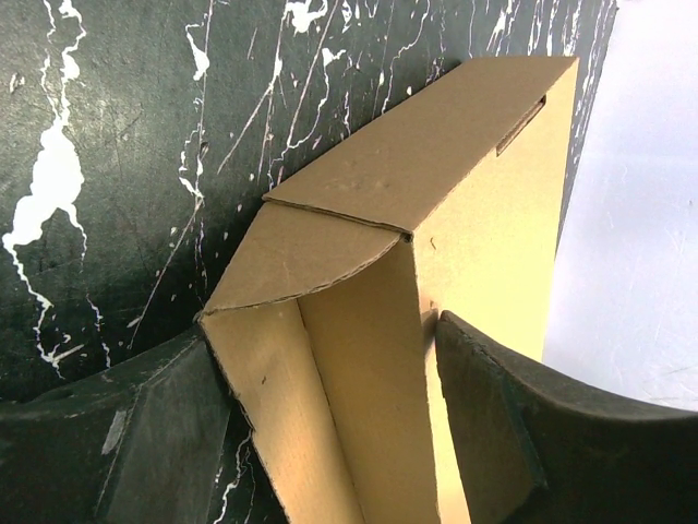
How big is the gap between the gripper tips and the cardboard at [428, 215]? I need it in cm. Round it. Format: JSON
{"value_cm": 5}
